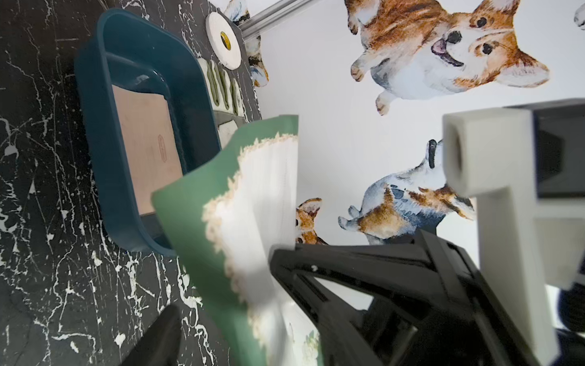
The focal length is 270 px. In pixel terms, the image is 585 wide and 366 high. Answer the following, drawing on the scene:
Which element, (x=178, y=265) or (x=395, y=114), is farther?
(x=395, y=114)

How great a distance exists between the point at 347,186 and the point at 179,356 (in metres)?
0.662

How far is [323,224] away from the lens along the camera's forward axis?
2.421 feet

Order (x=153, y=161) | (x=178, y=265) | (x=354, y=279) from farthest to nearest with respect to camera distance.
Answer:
(x=178, y=265) → (x=153, y=161) → (x=354, y=279)

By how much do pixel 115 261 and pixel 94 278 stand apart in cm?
2.4

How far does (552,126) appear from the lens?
104 mm

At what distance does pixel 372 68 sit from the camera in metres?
0.677

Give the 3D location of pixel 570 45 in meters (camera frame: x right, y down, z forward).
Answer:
(0.509, -0.242, 0.573)

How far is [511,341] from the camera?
0.385 ft

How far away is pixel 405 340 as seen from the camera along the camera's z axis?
0.430ft

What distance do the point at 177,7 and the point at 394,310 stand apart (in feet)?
1.741

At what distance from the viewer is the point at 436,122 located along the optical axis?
0.646 m

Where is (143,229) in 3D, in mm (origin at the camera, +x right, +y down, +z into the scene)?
(-133, 39, 226)

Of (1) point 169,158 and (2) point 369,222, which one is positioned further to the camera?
(2) point 369,222

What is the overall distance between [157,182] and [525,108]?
32.2 cm

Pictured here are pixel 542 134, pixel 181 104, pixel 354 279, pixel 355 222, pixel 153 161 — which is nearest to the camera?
pixel 542 134

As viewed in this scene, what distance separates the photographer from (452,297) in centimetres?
12.9

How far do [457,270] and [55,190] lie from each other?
29.9 centimetres

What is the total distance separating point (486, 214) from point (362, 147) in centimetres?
58.0

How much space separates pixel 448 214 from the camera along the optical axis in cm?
65.1

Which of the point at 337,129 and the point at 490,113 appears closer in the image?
the point at 490,113

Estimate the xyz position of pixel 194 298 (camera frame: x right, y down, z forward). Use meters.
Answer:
(-0.132, 0.142, 0.352)

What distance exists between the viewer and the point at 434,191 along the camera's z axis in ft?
2.153
